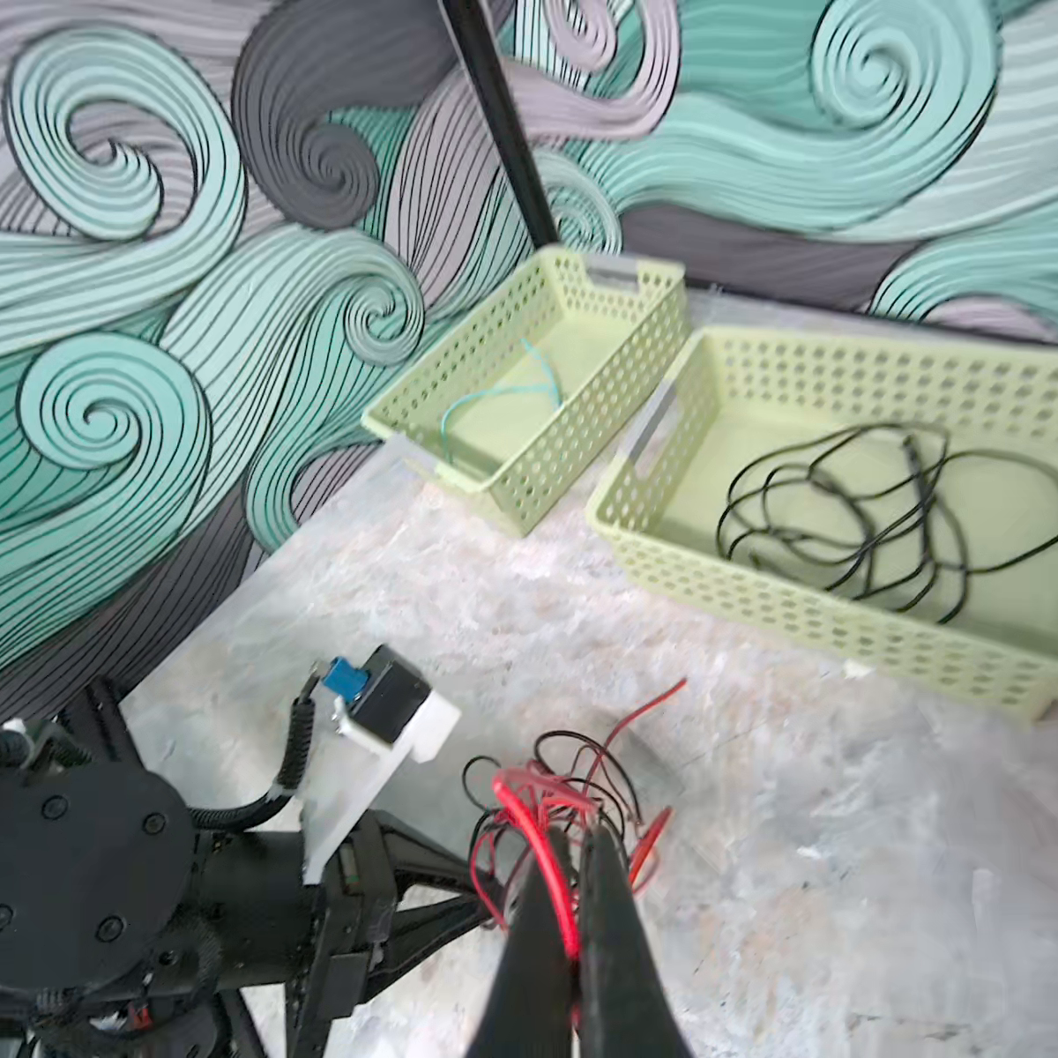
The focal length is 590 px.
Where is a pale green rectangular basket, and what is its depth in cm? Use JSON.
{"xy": [758, 391], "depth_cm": 51.8}
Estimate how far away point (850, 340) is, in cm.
44.4
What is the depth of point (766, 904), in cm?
32.8
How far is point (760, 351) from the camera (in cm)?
49.0
